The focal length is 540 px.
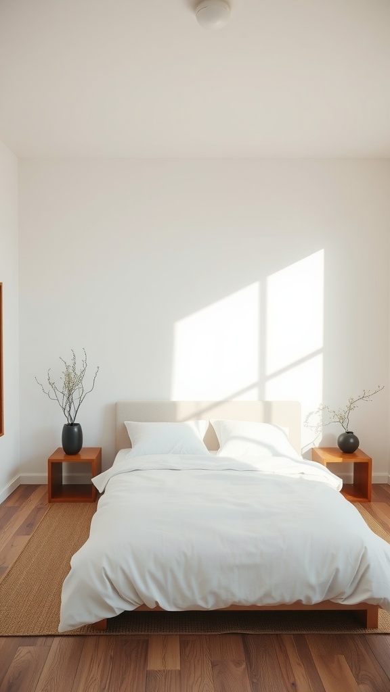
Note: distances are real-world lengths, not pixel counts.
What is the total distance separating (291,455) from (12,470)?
7.70 feet

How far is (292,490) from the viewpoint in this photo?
321 cm

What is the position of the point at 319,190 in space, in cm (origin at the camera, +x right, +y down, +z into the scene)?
(109, -137, 470)

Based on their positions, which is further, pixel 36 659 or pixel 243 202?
pixel 243 202

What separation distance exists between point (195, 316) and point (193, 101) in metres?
1.82

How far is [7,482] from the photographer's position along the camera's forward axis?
4449 mm

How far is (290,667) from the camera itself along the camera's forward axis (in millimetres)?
2301

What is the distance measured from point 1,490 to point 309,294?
3.05 meters

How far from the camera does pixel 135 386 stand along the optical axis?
15.5ft

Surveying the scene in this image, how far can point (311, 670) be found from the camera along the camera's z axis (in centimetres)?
228

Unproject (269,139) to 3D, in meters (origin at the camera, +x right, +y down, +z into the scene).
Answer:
(0.58, -1.62, 4.20)

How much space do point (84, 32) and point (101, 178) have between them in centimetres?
205

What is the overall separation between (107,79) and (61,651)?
303cm

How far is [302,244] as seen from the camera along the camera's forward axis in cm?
472

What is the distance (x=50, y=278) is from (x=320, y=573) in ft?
10.9

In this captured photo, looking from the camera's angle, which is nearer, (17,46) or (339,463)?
(17,46)

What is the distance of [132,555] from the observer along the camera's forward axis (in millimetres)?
2500

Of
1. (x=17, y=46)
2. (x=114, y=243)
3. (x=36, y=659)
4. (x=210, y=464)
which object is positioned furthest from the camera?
(x=114, y=243)

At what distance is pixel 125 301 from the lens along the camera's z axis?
15.4 feet

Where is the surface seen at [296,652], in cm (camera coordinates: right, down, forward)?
(46, 138, 240)

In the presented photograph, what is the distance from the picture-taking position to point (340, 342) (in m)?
4.75

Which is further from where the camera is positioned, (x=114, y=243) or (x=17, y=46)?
(x=114, y=243)

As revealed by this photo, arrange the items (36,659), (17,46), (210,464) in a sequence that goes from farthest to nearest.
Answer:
(210,464)
(17,46)
(36,659)
